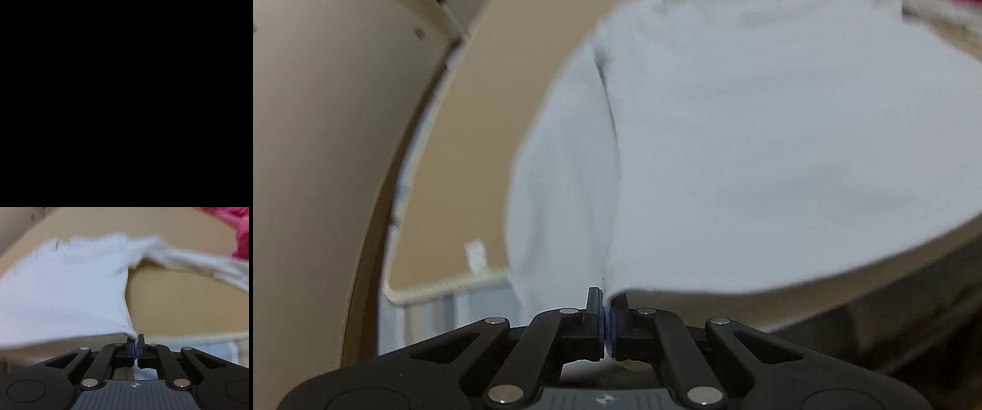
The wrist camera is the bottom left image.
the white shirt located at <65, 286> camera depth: 38.7 cm
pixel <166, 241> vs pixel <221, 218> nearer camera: pixel <166, 241>
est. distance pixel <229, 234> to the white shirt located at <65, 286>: 81.6 cm
